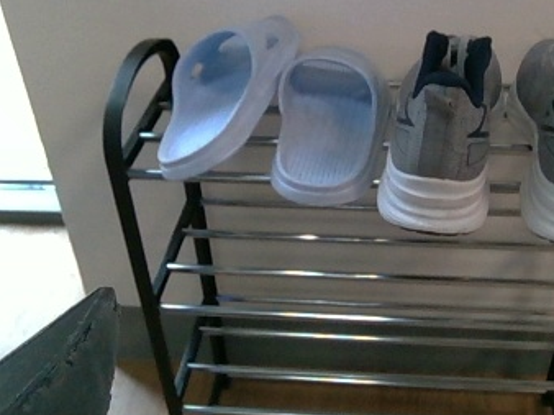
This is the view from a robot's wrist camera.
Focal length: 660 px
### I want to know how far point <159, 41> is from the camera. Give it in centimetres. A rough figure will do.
58 cm

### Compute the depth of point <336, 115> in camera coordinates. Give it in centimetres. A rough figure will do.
54 cm

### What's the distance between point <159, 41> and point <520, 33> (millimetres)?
331 mm

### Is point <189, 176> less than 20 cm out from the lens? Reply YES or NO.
NO

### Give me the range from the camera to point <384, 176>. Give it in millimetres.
505 mm

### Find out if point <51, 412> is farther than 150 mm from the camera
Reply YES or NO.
NO

